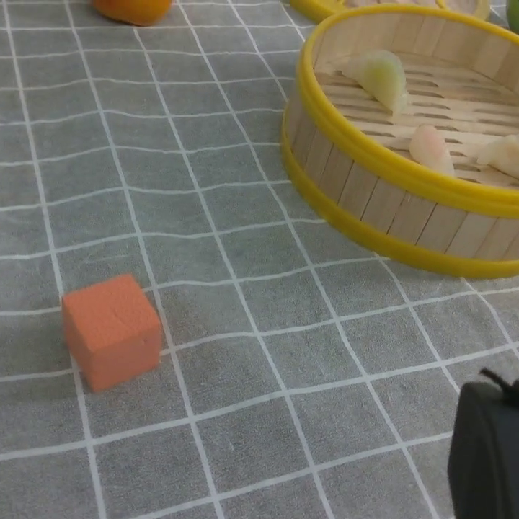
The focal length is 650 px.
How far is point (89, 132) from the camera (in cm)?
44.3
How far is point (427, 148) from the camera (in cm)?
42.9
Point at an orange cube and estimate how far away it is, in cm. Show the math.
Pixel: (111, 321)
Edge pixels: (93, 285), (132, 377)
Span in the image = √((132 - 93)² + (377 - 285)²) = 100 px
True span ≈ 5.0 cm
Depth = focal length × true span / span in the image = 650 × 5.0 / 100 = 32.5 cm
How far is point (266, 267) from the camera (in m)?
0.393
